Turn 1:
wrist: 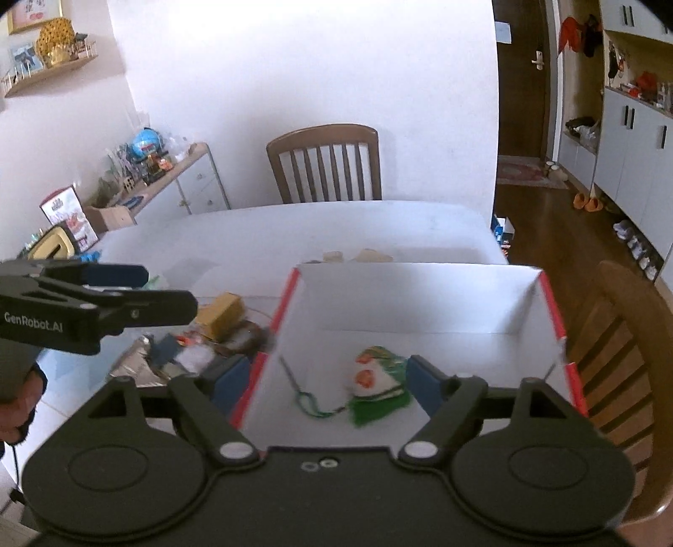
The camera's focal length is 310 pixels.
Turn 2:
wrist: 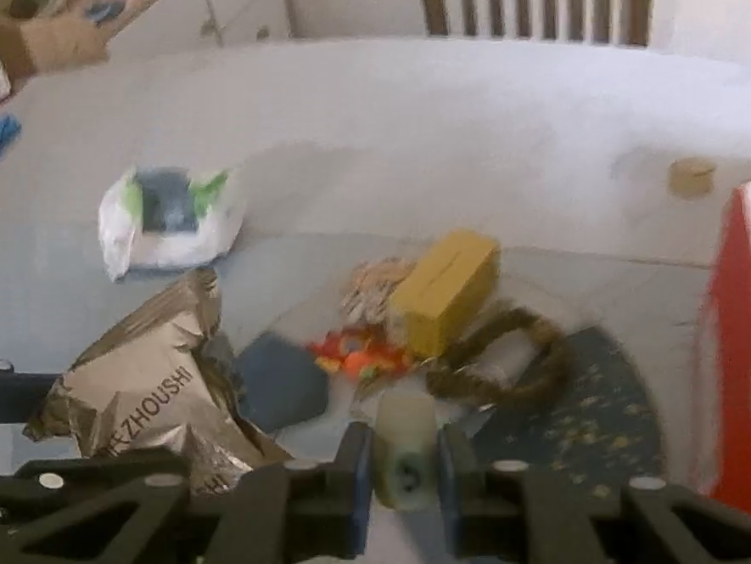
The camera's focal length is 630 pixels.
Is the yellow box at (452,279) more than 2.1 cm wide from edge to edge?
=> yes
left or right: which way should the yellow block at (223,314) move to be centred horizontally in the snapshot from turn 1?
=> right
